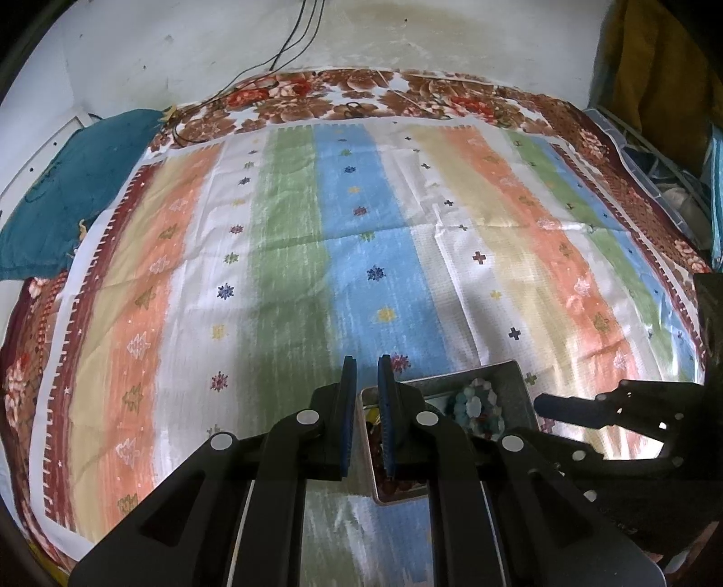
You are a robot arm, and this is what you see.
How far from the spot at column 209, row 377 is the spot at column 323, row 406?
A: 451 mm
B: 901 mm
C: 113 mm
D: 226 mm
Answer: D
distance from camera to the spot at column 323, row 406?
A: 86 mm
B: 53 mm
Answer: A
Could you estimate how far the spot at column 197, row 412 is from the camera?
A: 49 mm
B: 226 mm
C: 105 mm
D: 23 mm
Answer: B
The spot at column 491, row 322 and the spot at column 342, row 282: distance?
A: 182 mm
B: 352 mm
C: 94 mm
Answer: A
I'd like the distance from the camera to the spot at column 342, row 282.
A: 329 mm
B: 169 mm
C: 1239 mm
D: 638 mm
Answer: A
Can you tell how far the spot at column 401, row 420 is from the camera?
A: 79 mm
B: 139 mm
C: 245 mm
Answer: A
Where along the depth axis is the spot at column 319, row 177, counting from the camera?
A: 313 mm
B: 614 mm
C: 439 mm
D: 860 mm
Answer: C
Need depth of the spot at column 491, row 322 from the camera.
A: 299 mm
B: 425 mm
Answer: A
